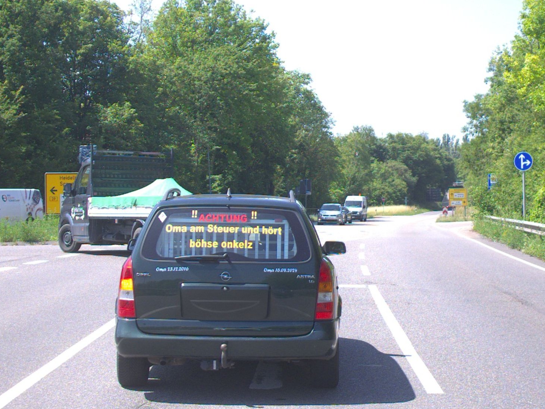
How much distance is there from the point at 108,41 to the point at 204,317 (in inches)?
2622

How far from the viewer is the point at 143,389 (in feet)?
29.4

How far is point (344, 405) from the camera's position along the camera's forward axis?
8.99 metres

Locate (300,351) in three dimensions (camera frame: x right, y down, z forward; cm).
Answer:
(19, 100, 871)

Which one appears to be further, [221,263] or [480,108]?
[480,108]

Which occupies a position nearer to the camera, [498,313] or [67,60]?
[498,313]

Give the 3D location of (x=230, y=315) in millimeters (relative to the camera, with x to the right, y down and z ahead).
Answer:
(-290, 754, 8763)

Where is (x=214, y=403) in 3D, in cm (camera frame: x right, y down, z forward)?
(-41, 139, 900)

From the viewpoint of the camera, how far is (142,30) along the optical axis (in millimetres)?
80000

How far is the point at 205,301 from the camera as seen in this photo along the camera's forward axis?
8.81 m

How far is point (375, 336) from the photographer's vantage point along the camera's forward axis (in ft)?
43.1

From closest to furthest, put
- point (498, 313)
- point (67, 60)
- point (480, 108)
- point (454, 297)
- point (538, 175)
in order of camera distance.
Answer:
point (498, 313)
point (454, 297)
point (538, 175)
point (67, 60)
point (480, 108)

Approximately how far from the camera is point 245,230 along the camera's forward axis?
9.63 meters

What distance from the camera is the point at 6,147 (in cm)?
6045

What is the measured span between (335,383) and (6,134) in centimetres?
5166

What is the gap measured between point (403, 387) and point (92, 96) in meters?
61.5

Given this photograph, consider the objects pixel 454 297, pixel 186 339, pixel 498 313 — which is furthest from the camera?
pixel 454 297

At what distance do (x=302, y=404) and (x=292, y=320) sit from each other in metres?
0.64

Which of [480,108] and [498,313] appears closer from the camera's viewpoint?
[498,313]

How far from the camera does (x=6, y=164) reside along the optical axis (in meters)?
59.8

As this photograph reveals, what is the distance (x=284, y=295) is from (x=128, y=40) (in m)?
66.6

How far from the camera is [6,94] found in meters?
58.6

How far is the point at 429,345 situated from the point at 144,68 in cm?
6346
